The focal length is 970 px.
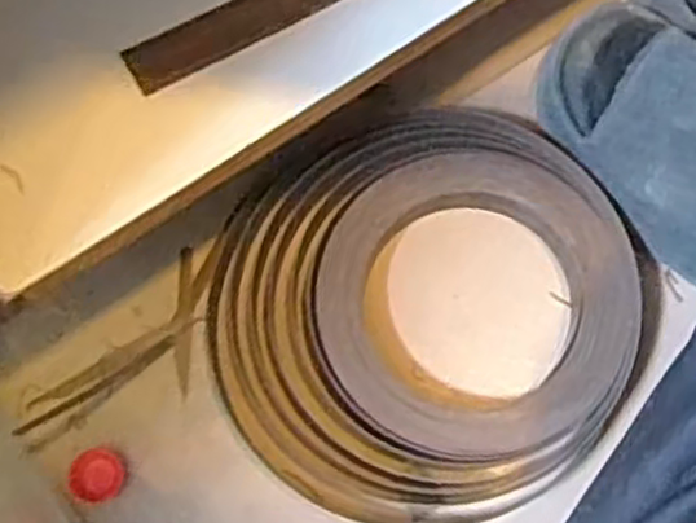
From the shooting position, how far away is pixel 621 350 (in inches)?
21.83

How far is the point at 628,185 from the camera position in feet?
1.85

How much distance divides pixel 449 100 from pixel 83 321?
0.881 ft

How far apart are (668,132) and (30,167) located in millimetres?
345

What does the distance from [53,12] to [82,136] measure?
7.2 cm

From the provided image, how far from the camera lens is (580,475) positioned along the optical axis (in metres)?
0.54

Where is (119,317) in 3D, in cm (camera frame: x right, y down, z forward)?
(-13.8, 3.4, 59.8)

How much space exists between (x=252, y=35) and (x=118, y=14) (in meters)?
0.07

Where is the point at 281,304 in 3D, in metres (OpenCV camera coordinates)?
(-0.040, 0.026, 0.584)

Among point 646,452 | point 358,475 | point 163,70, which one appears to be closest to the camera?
point 646,452

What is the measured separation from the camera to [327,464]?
558 mm

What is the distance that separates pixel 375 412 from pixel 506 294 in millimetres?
121

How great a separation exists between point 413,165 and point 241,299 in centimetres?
13.2

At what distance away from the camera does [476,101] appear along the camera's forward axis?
627 millimetres

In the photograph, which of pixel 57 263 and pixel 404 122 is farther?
pixel 404 122

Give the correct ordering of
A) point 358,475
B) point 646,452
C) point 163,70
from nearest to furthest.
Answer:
point 646,452
point 163,70
point 358,475

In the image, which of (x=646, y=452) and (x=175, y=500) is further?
(x=175, y=500)

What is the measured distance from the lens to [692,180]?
53.6cm

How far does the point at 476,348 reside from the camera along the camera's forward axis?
1.942ft

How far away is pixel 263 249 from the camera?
0.59 metres

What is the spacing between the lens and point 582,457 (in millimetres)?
538

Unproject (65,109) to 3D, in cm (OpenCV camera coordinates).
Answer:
(-14.0, -7.6, 49.0)

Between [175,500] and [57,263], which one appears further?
[175,500]
